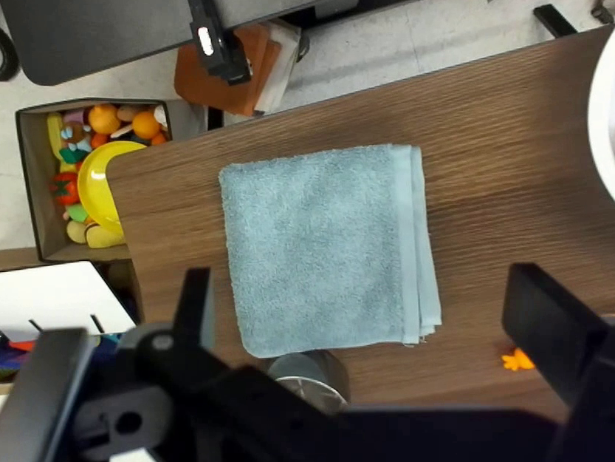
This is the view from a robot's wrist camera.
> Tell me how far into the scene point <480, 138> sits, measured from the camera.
Point <480, 138> sits about 42.9 centimetres away.
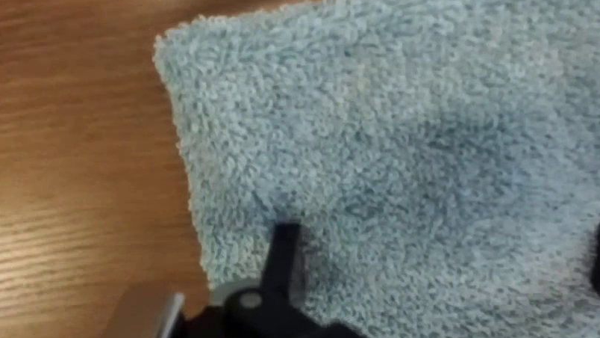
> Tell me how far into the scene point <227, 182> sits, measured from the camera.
Point <227, 182> sits about 16.3 centimetres away.
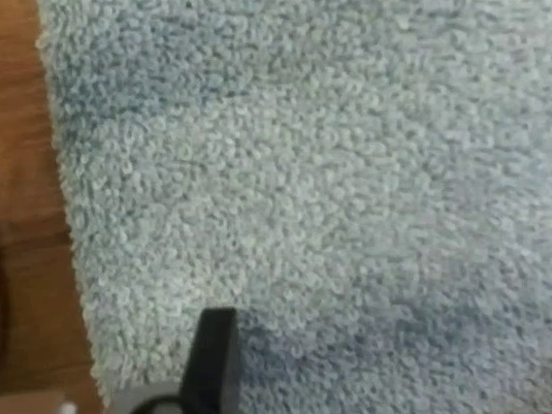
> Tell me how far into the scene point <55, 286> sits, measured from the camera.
Point <55, 286> sits about 19.2 centimetres away.
